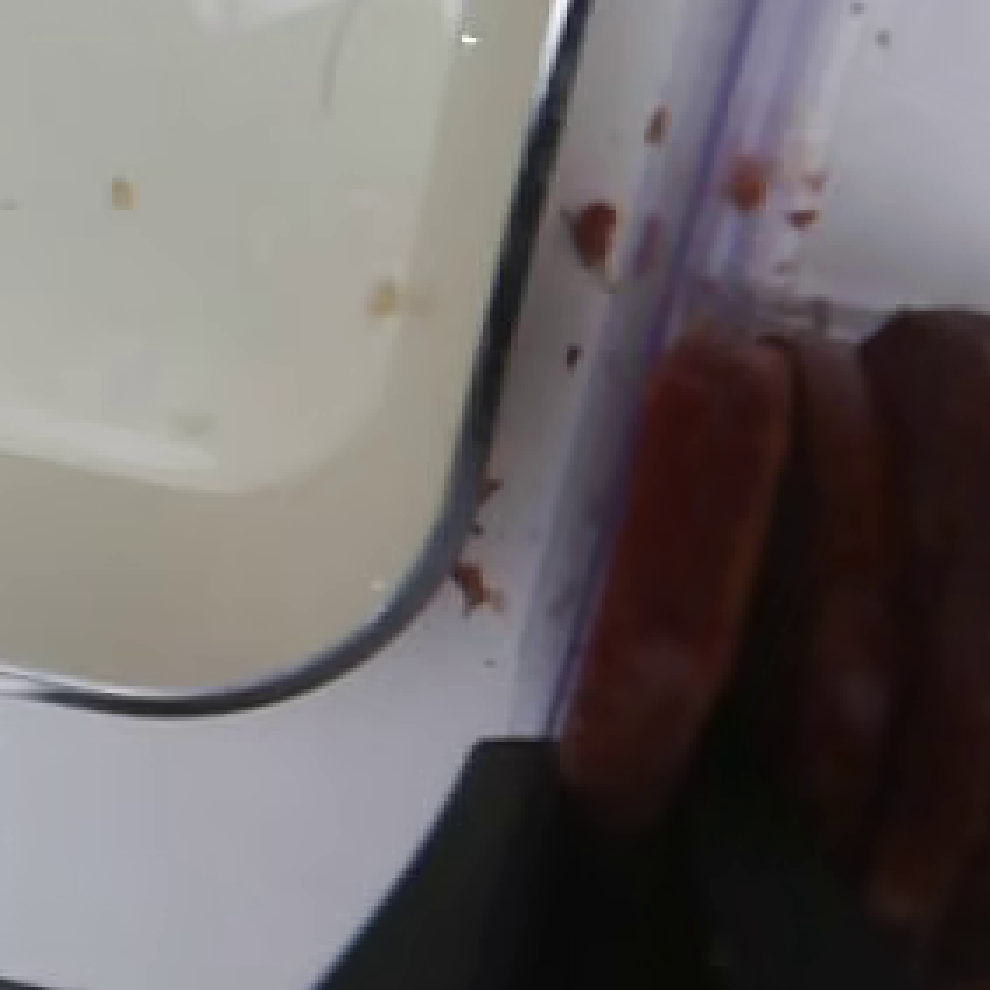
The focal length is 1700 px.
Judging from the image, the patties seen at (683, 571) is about 3 cm long.
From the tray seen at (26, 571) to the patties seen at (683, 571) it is 8 cm.
